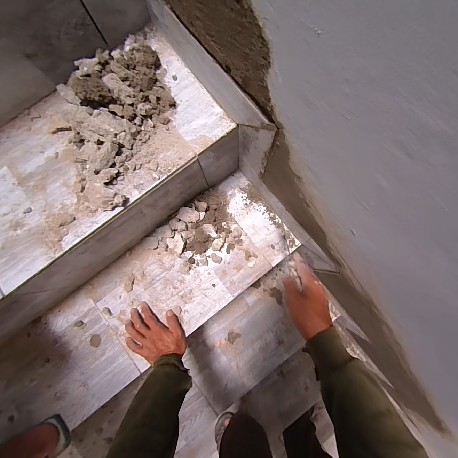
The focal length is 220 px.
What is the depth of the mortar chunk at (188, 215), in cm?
54.1
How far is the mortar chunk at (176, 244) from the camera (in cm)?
54.1
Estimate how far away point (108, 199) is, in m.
0.36
